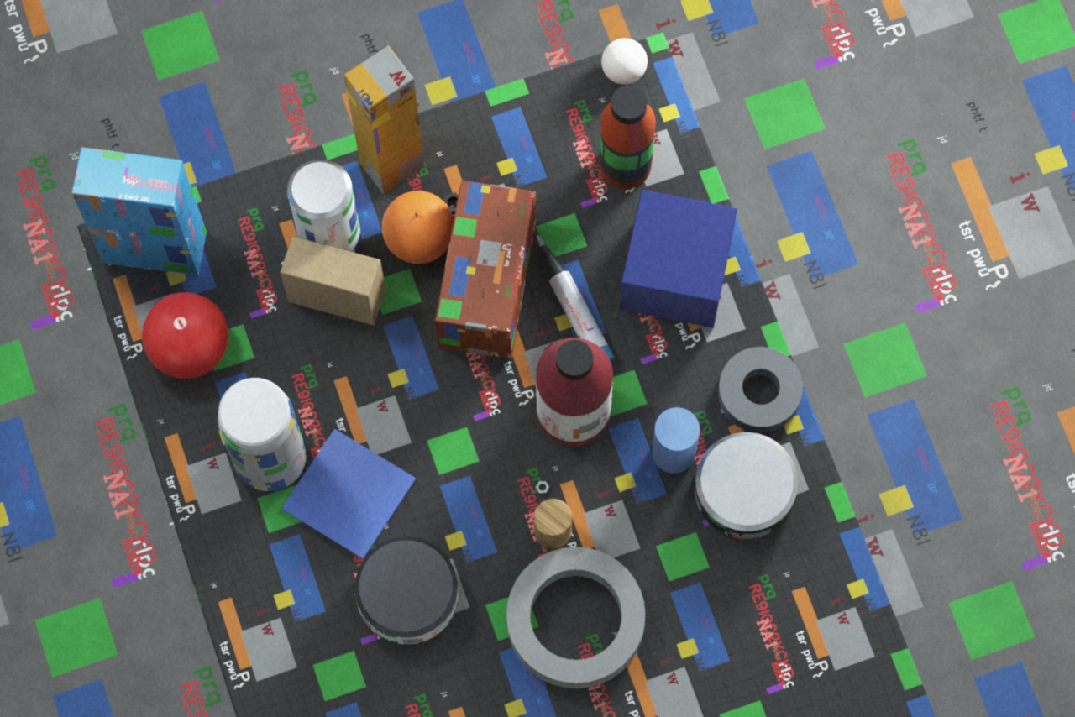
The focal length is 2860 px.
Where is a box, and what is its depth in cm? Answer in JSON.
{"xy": [332, 280], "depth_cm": 238.6}
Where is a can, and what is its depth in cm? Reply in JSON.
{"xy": [324, 206], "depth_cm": 234.6}
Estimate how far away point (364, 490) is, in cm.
241.0
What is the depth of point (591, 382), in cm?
230.8
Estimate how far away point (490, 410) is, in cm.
243.3
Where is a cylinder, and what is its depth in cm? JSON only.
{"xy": [553, 524], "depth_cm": 235.5}
